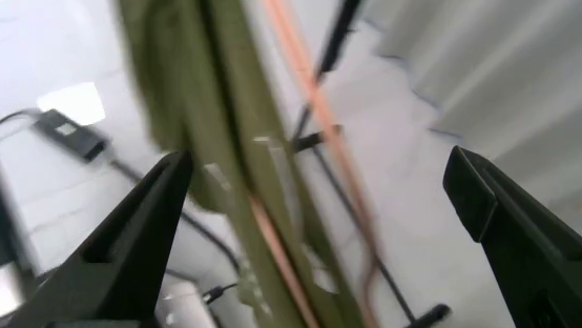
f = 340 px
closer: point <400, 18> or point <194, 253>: point <194, 253>
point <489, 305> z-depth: 1127 millimeters
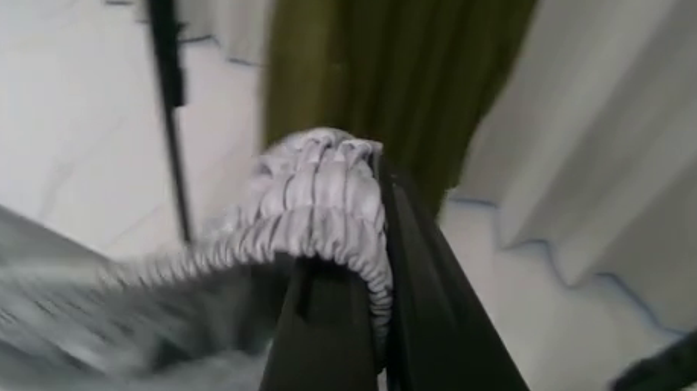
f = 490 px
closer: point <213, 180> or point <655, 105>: point <655, 105>
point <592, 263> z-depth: 1150 millimeters
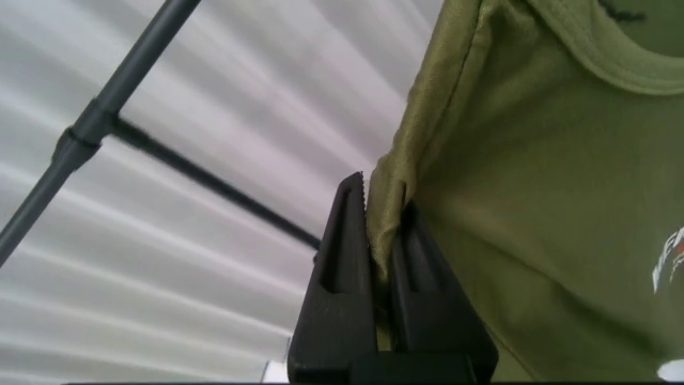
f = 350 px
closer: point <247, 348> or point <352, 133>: point <352, 133>
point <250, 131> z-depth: 1062 millimeters
